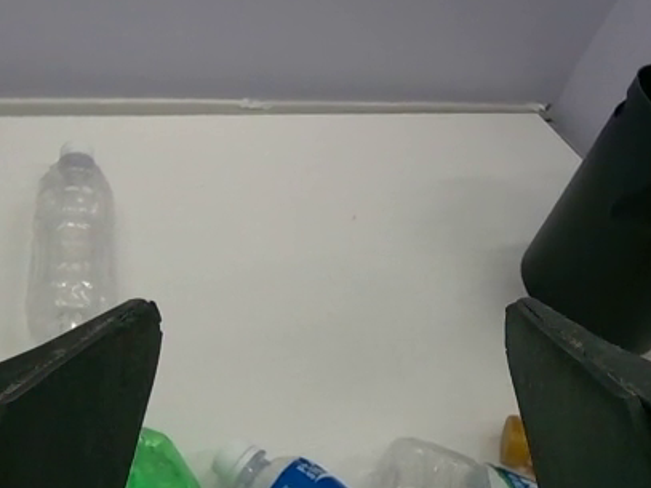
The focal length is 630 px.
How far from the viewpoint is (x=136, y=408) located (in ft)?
0.453

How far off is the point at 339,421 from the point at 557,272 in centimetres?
28.9

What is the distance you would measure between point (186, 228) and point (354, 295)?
6.88 inches

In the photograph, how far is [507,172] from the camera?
0.855 meters

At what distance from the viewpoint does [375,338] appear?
57.7 cm

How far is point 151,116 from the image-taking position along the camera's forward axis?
72.4cm

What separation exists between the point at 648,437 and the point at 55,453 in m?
0.088

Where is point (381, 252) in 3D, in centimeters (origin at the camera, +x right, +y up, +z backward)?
(6.0, -0.8, -66.4)

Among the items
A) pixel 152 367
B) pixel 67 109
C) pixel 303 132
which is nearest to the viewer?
pixel 152 367

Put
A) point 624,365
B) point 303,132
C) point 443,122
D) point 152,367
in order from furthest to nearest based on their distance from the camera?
point 443,122, point 303,132, point 152,367, point 624,365

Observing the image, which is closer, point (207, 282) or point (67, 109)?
point (207, 282)

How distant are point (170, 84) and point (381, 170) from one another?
27.4cm

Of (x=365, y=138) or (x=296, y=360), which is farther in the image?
(x=365, y=138)

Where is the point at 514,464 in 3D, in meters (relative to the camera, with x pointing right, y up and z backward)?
(0.156, -0.182, -0.510)

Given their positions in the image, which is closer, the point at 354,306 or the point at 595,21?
the point at 354,306

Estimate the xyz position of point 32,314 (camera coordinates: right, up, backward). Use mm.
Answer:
(-220, -53, -481)

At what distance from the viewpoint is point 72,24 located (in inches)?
25.90

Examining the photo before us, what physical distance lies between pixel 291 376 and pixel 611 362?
0.442 metres

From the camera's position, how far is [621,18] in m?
0.928

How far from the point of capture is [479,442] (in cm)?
52.5

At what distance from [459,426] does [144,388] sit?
1.433ft

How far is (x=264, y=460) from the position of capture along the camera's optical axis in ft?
1.426

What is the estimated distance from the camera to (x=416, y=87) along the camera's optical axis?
910mm
